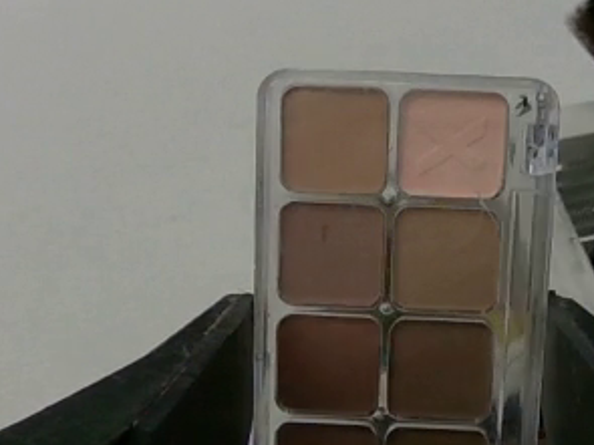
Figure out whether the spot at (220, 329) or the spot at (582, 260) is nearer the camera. The spot at (220, 329).
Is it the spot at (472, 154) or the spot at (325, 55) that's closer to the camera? The spot at (472, 154).
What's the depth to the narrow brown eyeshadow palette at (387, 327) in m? 0.134 metres.
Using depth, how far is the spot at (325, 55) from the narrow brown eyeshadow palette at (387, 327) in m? 0.391 metres.
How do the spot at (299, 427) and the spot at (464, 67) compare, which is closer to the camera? The spot at (299, 427).
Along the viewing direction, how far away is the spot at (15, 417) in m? 0.389 metres.
